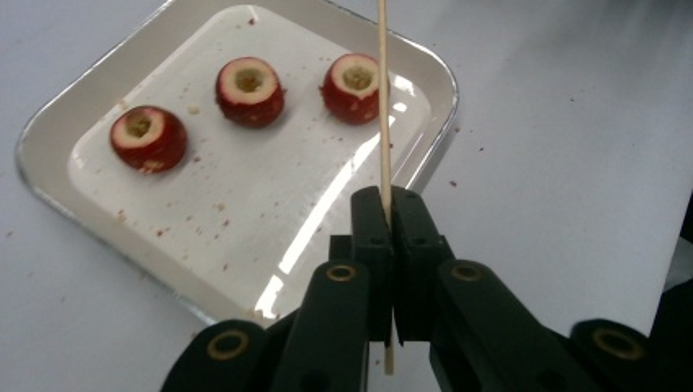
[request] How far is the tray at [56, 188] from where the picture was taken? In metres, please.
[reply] About 0.147 metres
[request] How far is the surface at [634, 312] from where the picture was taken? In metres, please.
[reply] About 0.144 metres
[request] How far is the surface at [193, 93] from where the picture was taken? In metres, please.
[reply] About 0.175 metres
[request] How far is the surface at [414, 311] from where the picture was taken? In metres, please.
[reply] About 0.076 metres
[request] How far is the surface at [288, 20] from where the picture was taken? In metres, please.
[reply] About 0.195 metres
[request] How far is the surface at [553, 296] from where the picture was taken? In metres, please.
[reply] About 0.146 metres
